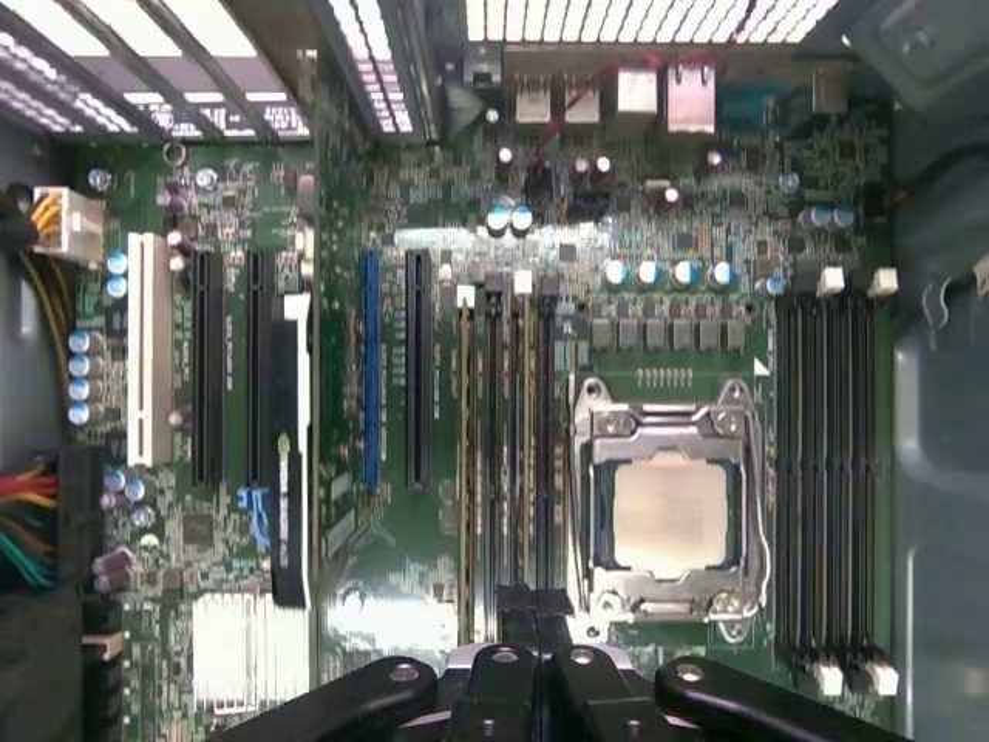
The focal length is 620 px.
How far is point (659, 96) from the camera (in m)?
0.215
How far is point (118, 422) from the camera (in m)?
0.237
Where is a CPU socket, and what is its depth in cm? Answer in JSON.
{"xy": [668, 513], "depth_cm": 23.2}
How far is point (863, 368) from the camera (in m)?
0.236
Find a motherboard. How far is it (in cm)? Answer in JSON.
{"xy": [410, 382], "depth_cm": 23.3}
